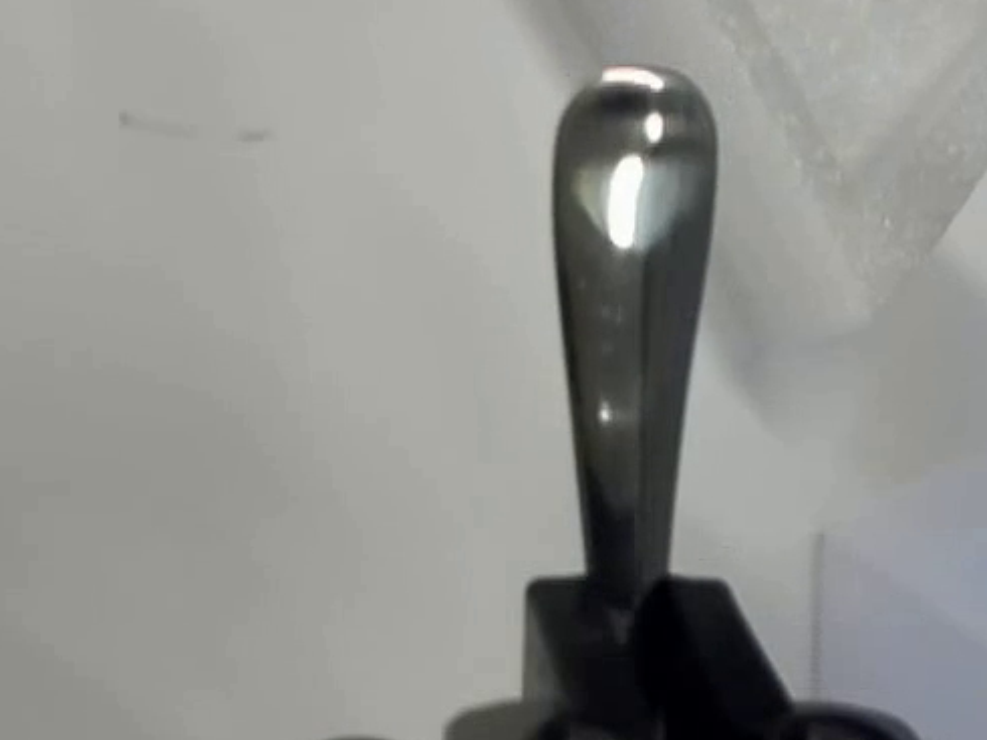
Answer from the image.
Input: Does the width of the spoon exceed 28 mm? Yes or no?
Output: no
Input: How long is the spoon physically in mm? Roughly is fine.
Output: approx. 63 mm
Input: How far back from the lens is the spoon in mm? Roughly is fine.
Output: approx. 174 mm
